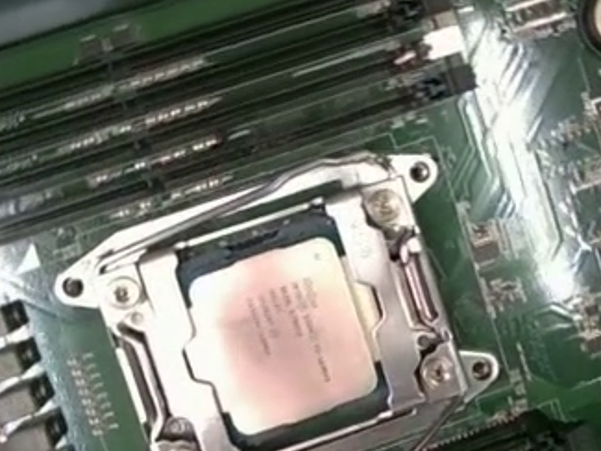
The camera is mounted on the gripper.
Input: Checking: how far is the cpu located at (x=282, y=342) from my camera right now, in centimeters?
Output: 18.8
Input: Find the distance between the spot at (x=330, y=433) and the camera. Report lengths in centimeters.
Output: 19.3
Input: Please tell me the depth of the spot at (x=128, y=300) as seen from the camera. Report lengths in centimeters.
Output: 18.7
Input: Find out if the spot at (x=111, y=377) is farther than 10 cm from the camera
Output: Yes.
